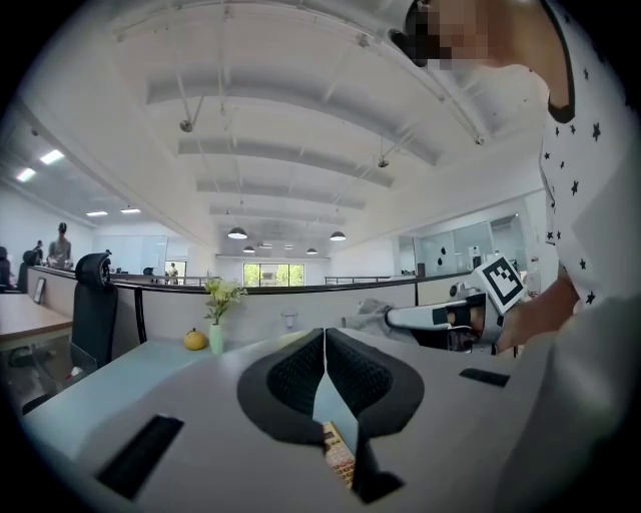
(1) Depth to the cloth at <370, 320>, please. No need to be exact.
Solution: Approx. 0.2 m.
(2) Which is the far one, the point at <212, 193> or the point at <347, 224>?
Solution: The point at <347, 224>.
